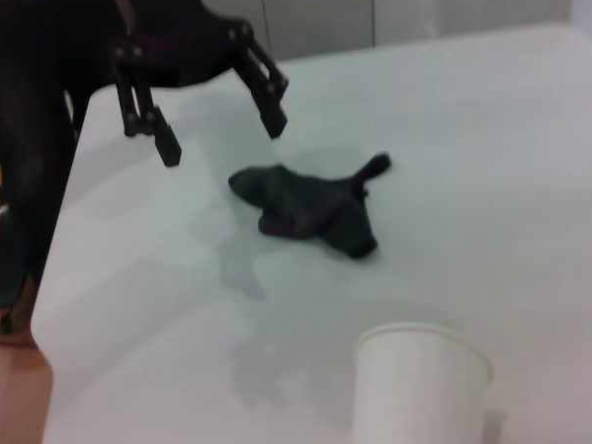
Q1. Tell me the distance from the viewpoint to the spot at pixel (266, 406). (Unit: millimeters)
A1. 348 mm.

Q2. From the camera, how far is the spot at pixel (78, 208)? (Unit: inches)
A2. 20.6 in.

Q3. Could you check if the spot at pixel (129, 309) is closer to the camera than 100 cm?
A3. Yes.

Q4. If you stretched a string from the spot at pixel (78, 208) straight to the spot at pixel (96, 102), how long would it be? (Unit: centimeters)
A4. 20.0 cm.

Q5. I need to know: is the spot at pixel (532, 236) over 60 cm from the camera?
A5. No.

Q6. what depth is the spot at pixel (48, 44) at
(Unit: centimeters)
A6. 130.0 cm.

